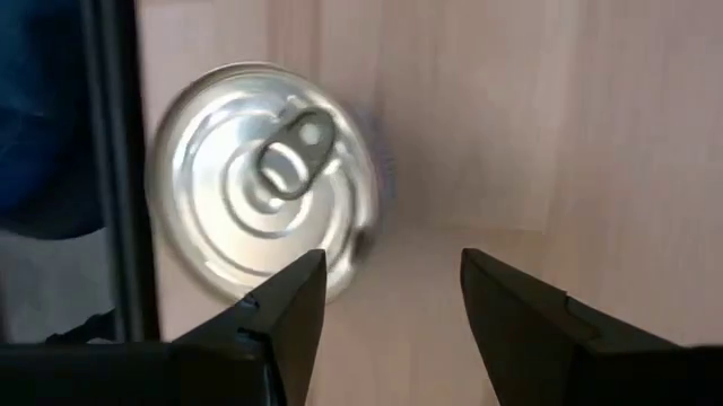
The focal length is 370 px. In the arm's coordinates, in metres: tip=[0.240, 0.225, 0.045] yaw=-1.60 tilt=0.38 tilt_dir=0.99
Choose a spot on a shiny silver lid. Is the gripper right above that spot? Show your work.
Shiny silver lid: pixel (240, 229)
Spot straight below the gripper: (420, 231)
Gap right in the picture ~ -0.051 m
Gap up in the picture ~ 0.008 m
Picture right, in the arm's axes = (cos(yaw), sin(yaw)) = (cos(-1.60), sin(-1.60)) = (-0.029, -1.000)
Picture up, in the arm's axes = (-sin(yaw), cos(yaw)) = (1.000, -0.029)
Move = gap right * picture right + gap up * picture up = -0.051 * (-0.029, -1.000) + 0.008 * (1.000, -0.029) = (0.009, 0.051) m
Target = tip + move = (0.240, 0.225) + (0.009, 0.051) = (0.249, 0.276) m
Length of the move = sqrt(0.009**2 + 0.051**2) = 0.052 m
Lined up (within 0.02 m)? 0.052 >= 0.02, so no
